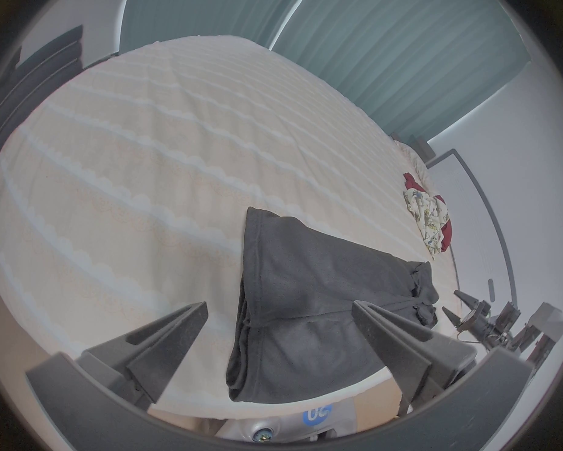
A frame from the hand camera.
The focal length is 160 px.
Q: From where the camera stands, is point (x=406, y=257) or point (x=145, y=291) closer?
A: point (x=145, y=291)
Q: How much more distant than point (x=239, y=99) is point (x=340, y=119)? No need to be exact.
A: 10 inches
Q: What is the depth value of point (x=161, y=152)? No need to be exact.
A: 6 inches
